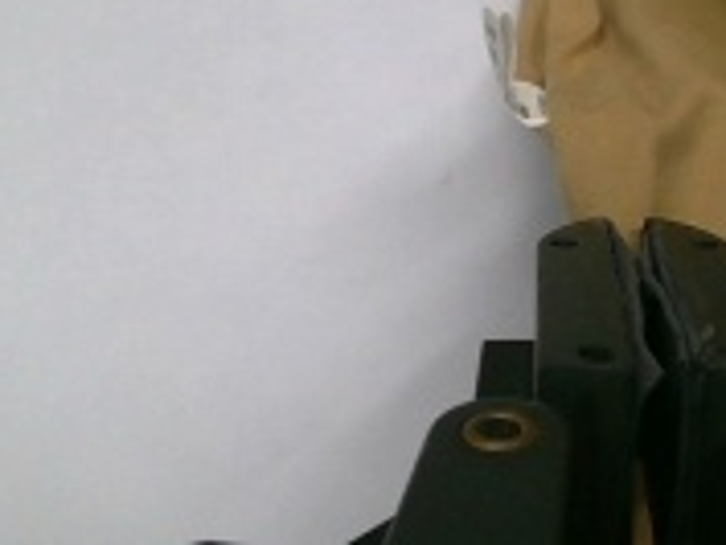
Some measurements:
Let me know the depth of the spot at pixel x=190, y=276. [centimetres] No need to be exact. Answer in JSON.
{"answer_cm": 17}

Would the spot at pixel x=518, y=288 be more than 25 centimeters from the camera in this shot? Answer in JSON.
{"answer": false}

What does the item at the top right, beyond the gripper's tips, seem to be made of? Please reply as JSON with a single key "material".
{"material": "fabric"}

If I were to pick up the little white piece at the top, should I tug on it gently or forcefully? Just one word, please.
Gently

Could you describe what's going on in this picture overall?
A black gripper is at the lower right, with its jaws close together at a piece of wrinkled tan material. A small white tag sticks out from the side of the material. The rest of the view is a plain, pale surface with soft shadows.

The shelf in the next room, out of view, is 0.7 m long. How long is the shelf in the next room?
The shelf in the next room is 0.7 m long.

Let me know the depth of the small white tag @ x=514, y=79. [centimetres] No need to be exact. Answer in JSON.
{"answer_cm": 17}

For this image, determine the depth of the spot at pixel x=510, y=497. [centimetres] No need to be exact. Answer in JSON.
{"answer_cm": 7}

